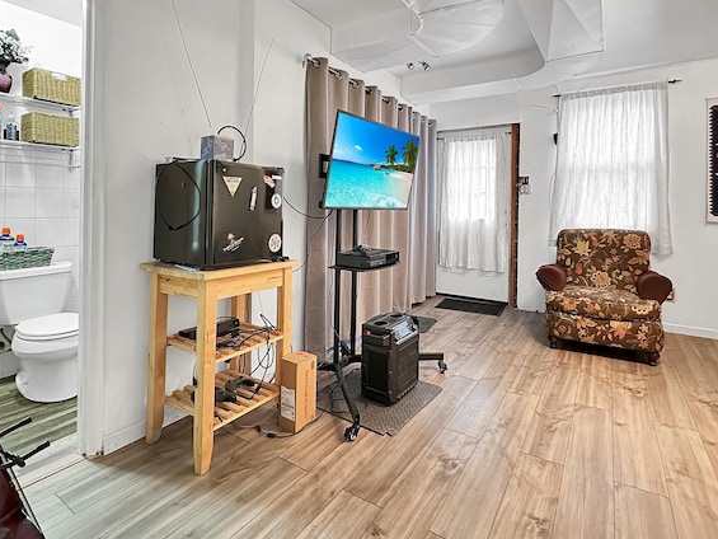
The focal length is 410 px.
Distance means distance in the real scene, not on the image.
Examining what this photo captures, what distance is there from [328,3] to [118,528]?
2974 mm

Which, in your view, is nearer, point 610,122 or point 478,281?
point 610,122

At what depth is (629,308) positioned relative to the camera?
297 centimetres

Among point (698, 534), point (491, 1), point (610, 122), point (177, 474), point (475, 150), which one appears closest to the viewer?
point (698, 534)

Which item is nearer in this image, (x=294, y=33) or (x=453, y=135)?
(x=294, y=33)

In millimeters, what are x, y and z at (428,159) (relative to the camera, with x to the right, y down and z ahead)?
(807, -1256, 4661)

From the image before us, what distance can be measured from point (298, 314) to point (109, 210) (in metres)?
1.36

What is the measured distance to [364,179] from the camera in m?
2.68

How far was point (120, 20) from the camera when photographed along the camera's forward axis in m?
1.85

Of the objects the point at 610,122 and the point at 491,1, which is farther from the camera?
the point at 610,122

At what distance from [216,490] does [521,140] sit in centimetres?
434

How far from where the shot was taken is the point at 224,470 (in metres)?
1.76

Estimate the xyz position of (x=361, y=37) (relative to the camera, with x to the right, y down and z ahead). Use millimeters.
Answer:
(23, -1628, 2891)

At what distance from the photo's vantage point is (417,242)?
4495mm

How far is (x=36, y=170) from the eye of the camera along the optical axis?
8.97 feet

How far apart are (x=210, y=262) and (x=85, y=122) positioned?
2.65ft

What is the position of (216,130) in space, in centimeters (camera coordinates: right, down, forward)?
(-78, -77, 230)

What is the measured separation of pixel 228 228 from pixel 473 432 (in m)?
1.57

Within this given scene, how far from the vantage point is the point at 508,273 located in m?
4.84

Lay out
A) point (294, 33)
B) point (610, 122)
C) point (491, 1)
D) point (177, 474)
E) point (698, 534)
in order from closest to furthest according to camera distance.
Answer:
point (698, 534) → point (177, 474) → point (491, 1) → point (294, 33) → point (610, 122)

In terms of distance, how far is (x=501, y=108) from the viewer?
15.4 ft

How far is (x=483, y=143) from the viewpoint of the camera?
16.1 ft

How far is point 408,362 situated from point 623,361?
1.81 m
